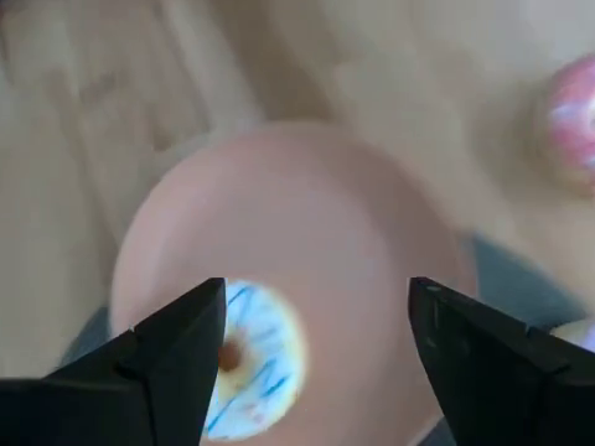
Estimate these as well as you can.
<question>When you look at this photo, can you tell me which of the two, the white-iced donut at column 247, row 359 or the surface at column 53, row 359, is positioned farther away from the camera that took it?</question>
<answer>surface at column 53, row 359</answer>
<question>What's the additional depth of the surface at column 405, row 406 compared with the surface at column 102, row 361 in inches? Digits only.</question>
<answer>6.0</answer>
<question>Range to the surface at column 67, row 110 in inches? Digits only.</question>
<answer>10.9</answer>
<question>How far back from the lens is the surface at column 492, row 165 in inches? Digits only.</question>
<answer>10.0</answer>
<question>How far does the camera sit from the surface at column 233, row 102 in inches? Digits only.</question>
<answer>10.7</answer>
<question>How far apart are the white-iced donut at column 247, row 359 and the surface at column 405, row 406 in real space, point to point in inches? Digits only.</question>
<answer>3.5</answer>
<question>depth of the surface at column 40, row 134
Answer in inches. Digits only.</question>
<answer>10.8</answer>
